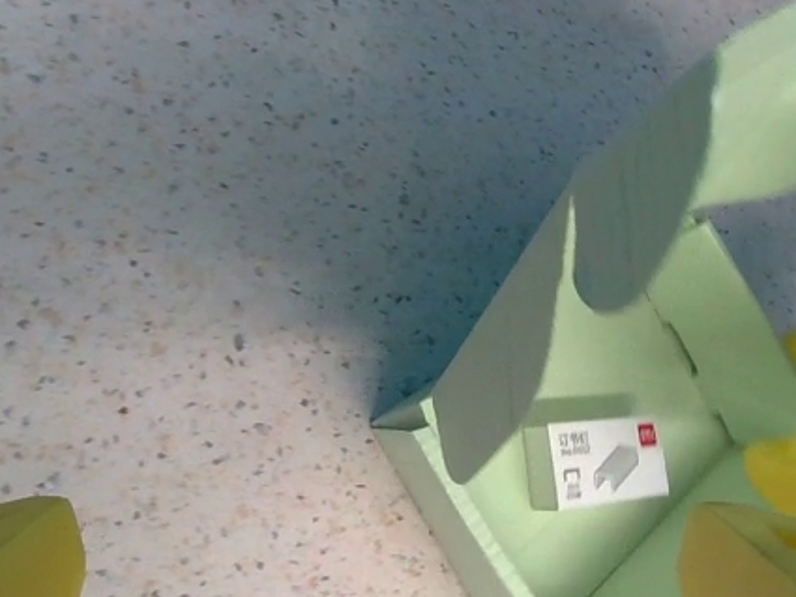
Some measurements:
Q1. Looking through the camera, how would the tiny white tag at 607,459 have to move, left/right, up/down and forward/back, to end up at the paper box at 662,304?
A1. right 3.7 centimetres, up 5.5 centimetres, forward 4.3 centimetres

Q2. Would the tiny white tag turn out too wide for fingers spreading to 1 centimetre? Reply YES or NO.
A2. YES

